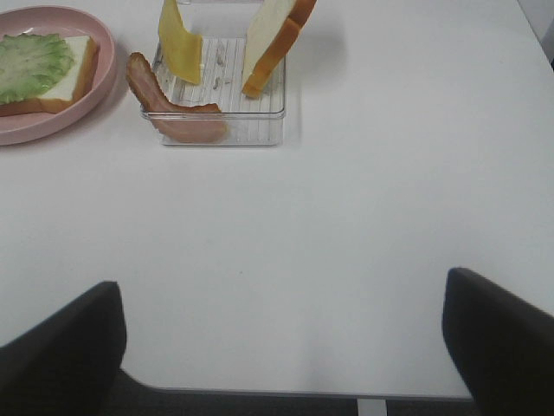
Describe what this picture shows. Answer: A white table seen from a robot's gripper, with a wire basket of food pieces and a round dish holding bread and something leafy near the top, and dark gripper fingers at the lower corners.
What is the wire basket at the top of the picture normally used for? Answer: It is normally used for holding or carrying small items.
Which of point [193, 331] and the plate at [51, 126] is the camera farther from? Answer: The plate at [51, 126]
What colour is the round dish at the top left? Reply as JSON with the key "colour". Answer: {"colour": "pink"}
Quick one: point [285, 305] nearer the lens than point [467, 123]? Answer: Yes
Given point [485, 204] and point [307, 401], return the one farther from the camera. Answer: Point [485, 204]
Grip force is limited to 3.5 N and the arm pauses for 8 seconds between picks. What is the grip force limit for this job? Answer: The grip force limit is 3.5 N.
